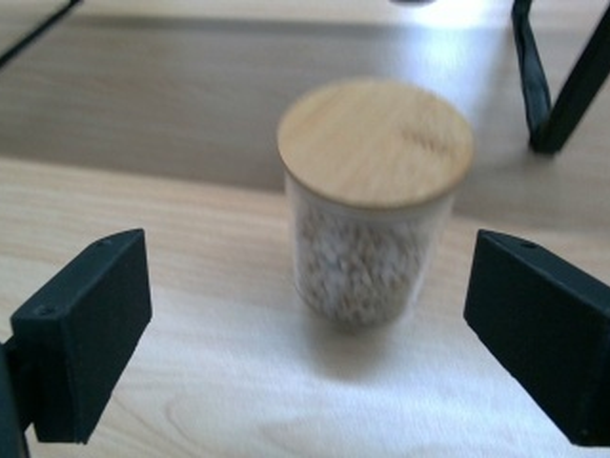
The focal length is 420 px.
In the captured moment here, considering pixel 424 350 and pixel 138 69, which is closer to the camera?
pixel 424 350

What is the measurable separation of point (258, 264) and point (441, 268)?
0.304ft

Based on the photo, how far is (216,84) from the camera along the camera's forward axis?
0.334 metres

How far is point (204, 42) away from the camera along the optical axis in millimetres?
383

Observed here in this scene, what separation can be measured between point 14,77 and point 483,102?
397mm

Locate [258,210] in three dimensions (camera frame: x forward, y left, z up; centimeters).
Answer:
(24.1, 2.8, 1.1)

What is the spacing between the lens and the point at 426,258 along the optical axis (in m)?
0.176

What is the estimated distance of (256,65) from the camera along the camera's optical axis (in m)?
0.350

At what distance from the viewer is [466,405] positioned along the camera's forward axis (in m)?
0.171

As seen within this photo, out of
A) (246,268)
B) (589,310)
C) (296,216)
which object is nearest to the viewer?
(589,310)

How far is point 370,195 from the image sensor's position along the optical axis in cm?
13.3

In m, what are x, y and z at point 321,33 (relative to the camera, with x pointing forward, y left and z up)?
(0.380, -0.014, 0.178)

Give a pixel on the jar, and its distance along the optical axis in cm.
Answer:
(368,205), 13.1 cm

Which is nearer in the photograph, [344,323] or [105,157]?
[344,323]

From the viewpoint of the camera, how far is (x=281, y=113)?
0.994ft

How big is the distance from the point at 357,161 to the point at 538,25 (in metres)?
0.318

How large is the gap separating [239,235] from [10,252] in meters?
0.134

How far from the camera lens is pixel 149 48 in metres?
0.380
